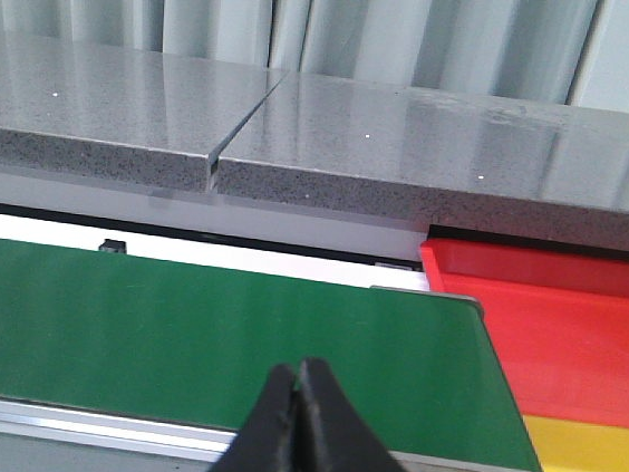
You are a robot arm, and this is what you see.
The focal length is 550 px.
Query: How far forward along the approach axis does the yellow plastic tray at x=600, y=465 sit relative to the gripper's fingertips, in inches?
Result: 7.0 inches
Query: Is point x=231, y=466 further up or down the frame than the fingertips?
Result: down
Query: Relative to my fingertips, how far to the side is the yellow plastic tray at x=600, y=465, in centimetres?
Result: 18.6 centimetres to the right
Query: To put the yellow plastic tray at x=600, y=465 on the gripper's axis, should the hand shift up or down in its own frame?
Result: down
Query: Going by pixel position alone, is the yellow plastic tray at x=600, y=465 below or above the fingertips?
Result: below
